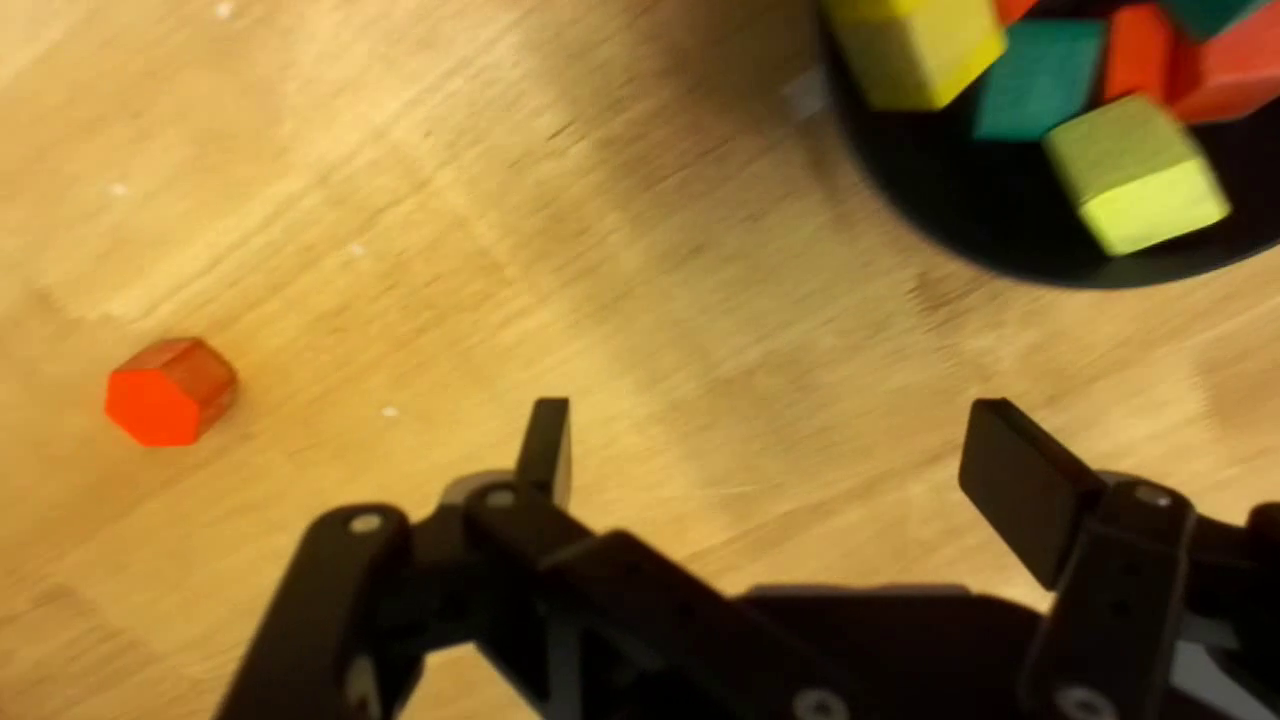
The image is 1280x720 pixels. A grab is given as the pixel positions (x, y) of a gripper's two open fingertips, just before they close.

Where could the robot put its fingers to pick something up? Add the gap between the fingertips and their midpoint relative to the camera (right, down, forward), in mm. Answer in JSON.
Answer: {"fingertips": [[125, 325], [245, 432]], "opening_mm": 62, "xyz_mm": [-189, 7, 305]}

